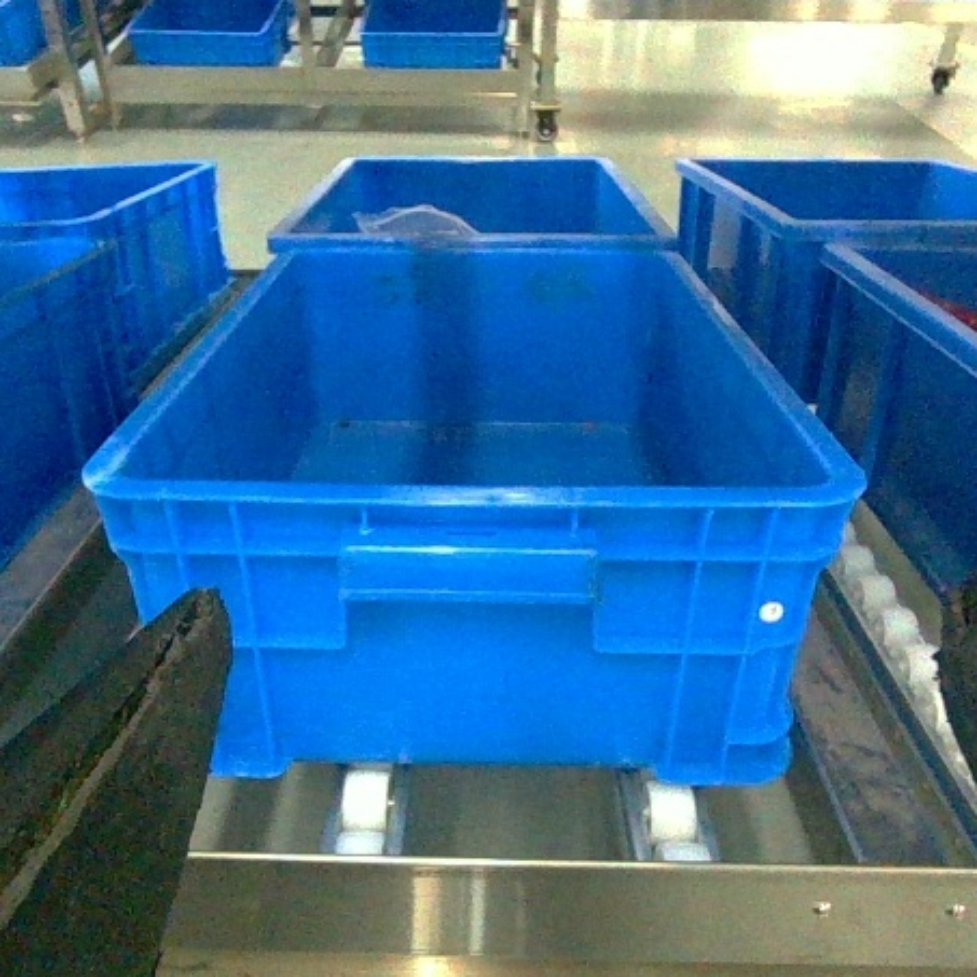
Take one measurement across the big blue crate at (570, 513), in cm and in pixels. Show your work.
Real span ≈ 29.9 cm
Edges: (101, 507), (843, 518)
Span in pixels = √((843 − 101)² + (518 − 507)²) = 742 px
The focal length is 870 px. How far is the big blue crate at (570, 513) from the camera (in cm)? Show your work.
Distance = focal length × real span ÷ span in pixels = 870 × 29.9 ÷ 742 = 35.1 cm
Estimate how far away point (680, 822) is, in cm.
40.6
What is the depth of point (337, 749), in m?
0.417
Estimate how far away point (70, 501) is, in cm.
62.3
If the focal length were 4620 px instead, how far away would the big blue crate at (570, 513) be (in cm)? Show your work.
Distance = focal length × real span ÷ span in pixels = 4620 × 29.9 ÷ 742 = 186.2 cm
